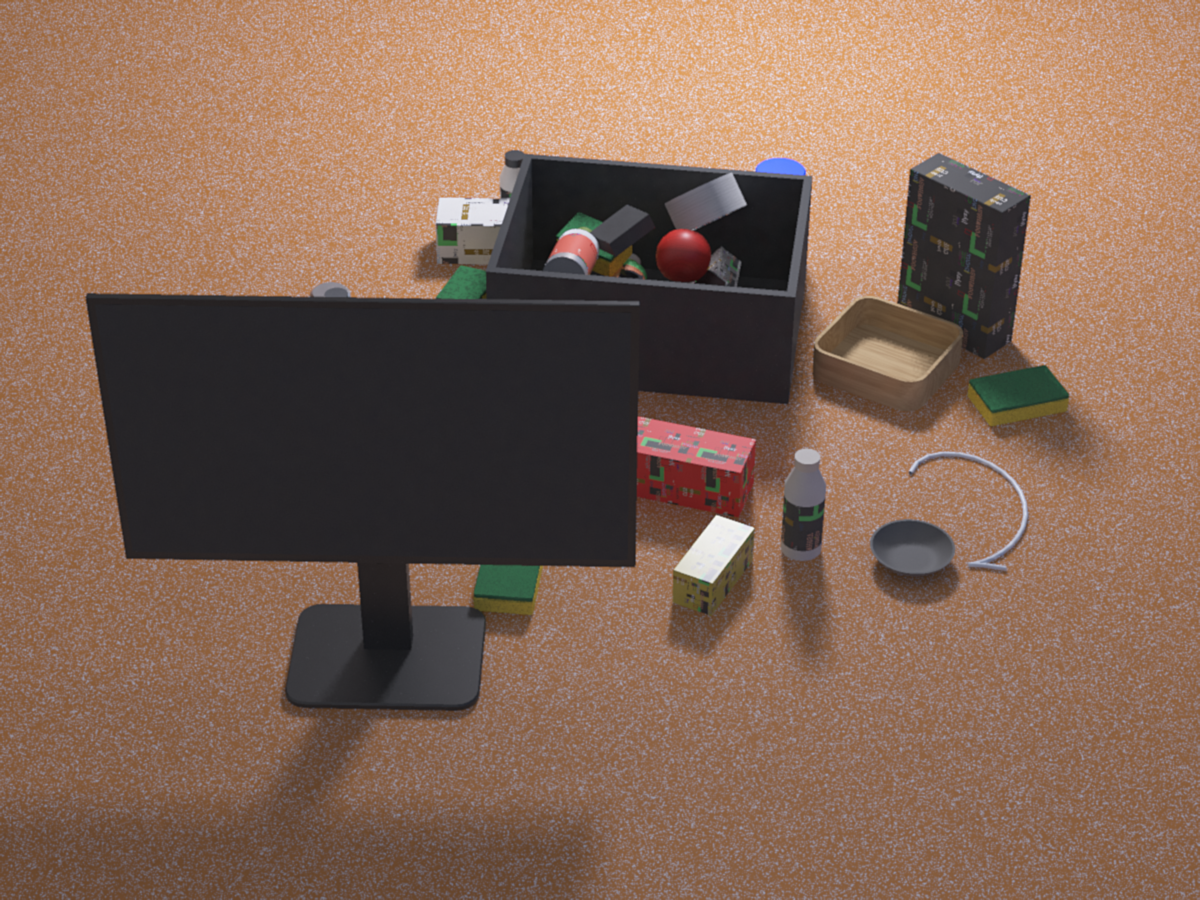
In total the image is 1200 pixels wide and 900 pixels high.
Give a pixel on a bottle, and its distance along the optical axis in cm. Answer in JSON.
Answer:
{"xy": [803, 508], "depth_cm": 282.9}

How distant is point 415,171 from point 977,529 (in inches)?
44.32

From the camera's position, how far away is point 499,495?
2.581 m

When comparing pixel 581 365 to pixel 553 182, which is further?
pixel 553 182

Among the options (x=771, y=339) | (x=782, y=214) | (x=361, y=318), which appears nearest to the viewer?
(x=361, y=318)

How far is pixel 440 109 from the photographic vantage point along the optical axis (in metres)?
3.744

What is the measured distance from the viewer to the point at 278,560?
2646 millimetres

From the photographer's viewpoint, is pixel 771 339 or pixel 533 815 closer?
pixel 533 815

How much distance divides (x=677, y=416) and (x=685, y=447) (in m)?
0.174

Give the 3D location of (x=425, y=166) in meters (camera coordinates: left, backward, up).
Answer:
(0.264, -3.607, 0.430)

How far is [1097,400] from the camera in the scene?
123.57 inches

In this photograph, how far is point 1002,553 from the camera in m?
2.884

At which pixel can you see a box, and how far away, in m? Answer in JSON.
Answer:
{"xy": [622, 230], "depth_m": 3.184}

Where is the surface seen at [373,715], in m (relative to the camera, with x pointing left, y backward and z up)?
(0.254, -2.665, -0.297)

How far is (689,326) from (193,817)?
0.946 m

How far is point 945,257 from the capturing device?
3179 mm

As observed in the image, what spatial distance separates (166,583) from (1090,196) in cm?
152.8

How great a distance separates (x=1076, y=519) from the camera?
294.2 cm

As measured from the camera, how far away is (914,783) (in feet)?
8.477
